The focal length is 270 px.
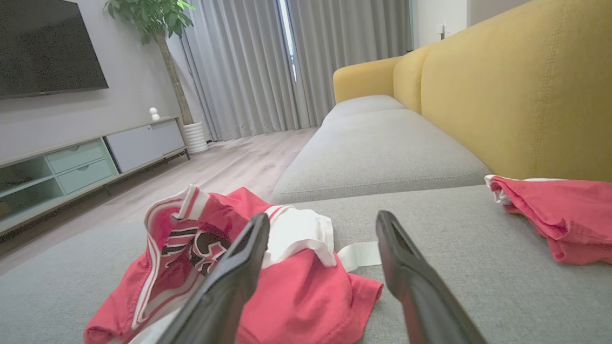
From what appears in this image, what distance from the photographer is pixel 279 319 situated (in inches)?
7.52

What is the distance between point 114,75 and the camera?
9.130 feet

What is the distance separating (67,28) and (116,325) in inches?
119.29

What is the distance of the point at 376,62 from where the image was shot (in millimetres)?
2733

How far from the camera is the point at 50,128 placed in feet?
7.03

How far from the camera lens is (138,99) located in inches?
119.59

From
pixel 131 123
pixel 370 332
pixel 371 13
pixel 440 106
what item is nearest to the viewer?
pixel 370 332

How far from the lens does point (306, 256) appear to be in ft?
0.82

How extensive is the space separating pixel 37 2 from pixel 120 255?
9.131 feet

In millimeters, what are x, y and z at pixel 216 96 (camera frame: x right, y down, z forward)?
(-1284, -1081, 4015)

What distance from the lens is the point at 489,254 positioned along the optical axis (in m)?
0.26

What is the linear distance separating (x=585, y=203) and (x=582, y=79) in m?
0.33

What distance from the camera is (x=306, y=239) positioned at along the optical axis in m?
0.25

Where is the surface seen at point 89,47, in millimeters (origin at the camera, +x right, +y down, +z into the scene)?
(-1901, -1090, 2460)

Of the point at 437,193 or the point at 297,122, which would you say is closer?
the point at 437,193

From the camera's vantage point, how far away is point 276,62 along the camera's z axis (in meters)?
3.72

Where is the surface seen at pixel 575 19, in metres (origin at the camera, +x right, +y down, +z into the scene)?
(0.459, -0.264, 0.433)

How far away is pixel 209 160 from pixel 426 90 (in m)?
2.31

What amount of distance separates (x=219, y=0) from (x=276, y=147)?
2.18m

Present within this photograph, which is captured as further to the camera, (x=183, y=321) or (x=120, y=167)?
(x=120, y=167)

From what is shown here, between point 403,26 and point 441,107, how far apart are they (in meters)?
2.75

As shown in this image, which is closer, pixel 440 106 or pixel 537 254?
pixel 537 254

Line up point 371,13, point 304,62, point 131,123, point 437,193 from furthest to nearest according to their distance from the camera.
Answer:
point 304,62 → point 371,13 → point 131,123 → point 437,193
